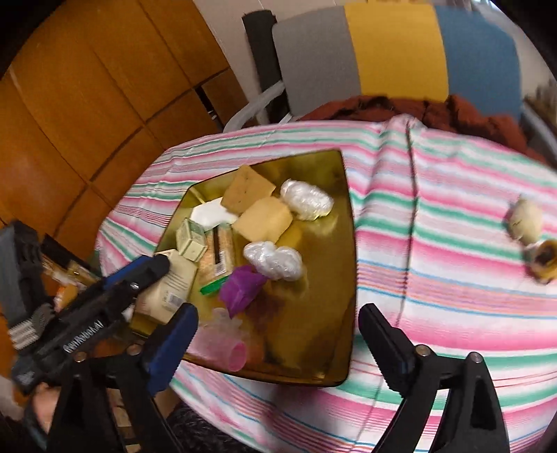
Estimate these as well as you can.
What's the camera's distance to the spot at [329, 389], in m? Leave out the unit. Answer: 0.161
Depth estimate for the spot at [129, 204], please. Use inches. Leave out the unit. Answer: 24.1
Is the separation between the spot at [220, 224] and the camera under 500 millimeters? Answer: yes
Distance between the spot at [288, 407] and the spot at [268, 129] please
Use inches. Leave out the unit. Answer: 21.9
